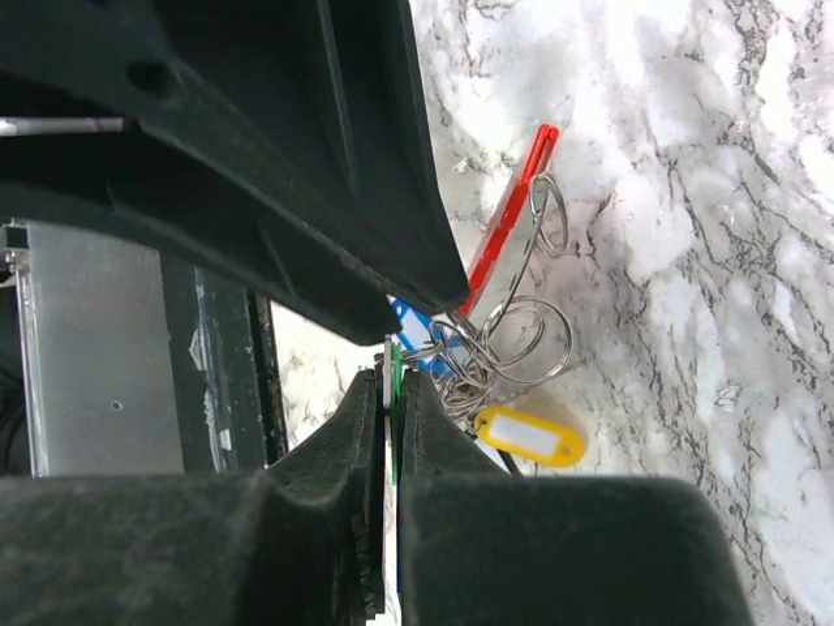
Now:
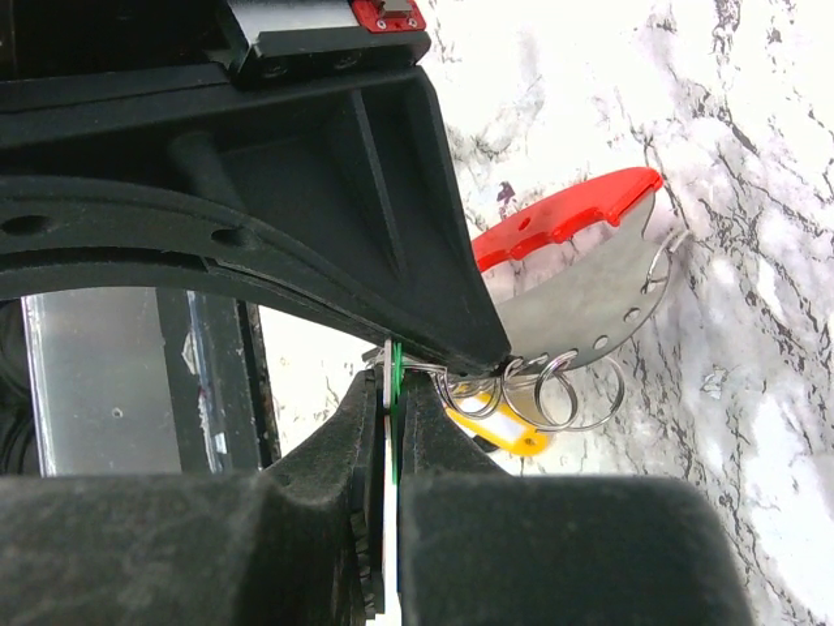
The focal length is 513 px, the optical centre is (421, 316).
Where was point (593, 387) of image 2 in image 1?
[609, 398]
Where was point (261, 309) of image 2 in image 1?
[273, 308]
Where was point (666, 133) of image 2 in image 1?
[690, 158]
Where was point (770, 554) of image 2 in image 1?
[777, 562]
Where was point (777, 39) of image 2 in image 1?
[801, 76]
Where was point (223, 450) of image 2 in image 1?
[228, 447]
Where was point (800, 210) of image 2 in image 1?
[817, 238]
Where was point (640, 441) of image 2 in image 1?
[654, 451]
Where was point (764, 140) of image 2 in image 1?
[785, 170]
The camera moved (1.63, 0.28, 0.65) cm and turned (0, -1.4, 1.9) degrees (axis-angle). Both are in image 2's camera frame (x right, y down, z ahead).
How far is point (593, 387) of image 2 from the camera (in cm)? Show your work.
Same point in image 1: (609, 398)
Lens distortion: small
With the camera's turn undone = (609, 398) rotated by (0, 1.4, -1.9) degrees = (626, 392)
Shift in x = 626 − 593 = 33 px
Pixels from centre = 626 − 421 = 205 px
Depth = (focal length × move right − pixels from centre × move ahead) / shift = (513 × 1.63 − 205 × 0.65) / 33 = (836.19 − 133.25) / 33 = 702.94 / 33 = 21.3 cm
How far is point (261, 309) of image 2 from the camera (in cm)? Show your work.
Same point in image 1: (273, 308)
Lens distortion: small
With the camera's turn undone = (273, 308) rotated by (0, 1.4, -1.9) degrees = (286, 313)
Shift in x = 286 − 261 = 25 px
Pixels from centre = 286 − 421 = -135 px
Depth = (focal length × move right − pixels from centre × move ahead) / shift = (513 × 1.63 − (-135) × 0.65) / 25 = (836.19 − (-87.75)) / 25 = 923.94 / 25 = 37.0 cm
